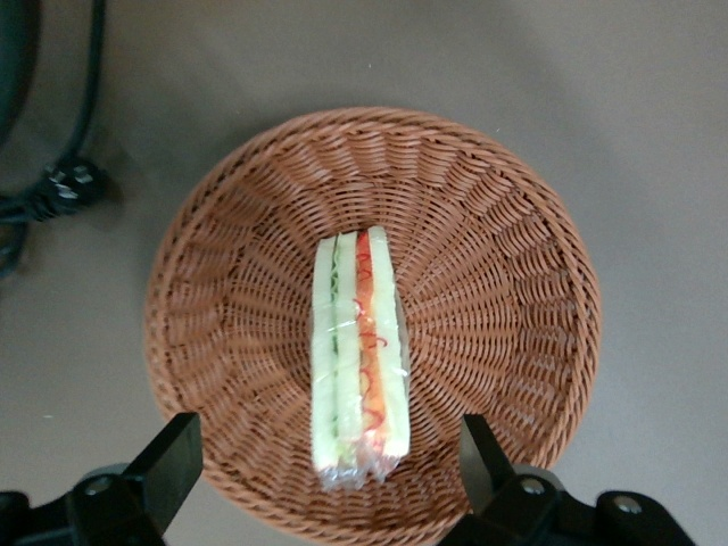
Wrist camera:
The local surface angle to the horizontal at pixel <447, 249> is 7°.
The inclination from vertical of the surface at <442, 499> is 24°.
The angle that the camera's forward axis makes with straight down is 7°.
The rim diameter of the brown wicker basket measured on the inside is 10.7 inches.
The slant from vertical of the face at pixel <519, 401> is 28°.
